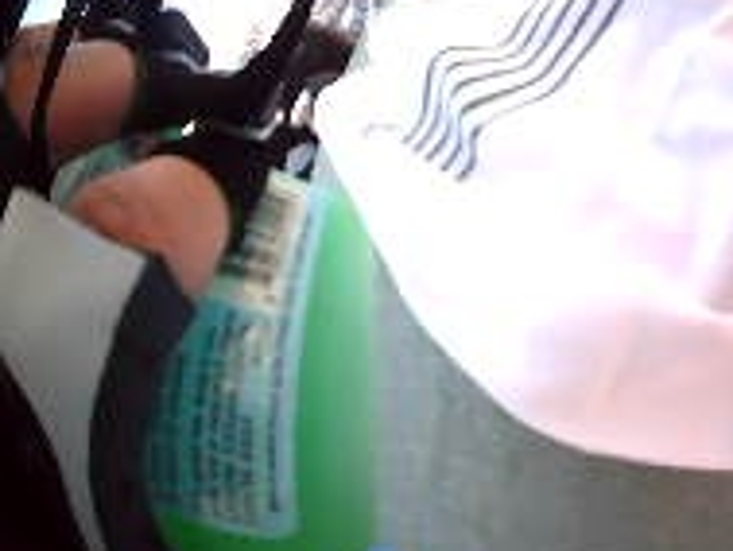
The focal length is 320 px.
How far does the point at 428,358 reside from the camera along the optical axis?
0.180 meters

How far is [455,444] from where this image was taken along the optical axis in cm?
16.2

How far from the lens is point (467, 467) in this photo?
0.506 feet

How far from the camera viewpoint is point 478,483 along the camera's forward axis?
0.483 feet

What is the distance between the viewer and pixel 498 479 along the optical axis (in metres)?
0.137
